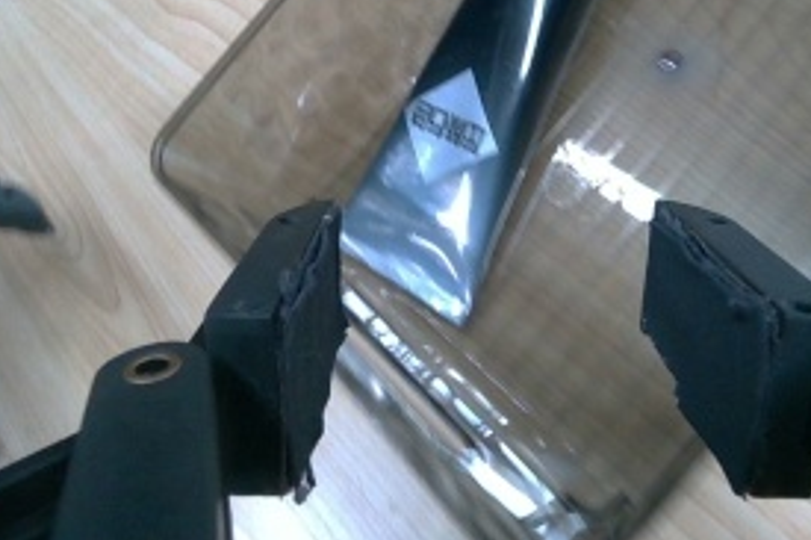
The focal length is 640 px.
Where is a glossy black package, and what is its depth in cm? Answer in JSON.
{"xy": [429, 205], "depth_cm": 21.0}
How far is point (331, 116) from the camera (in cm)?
24.0
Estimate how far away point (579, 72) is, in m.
0.223
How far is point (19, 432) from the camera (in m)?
0.274
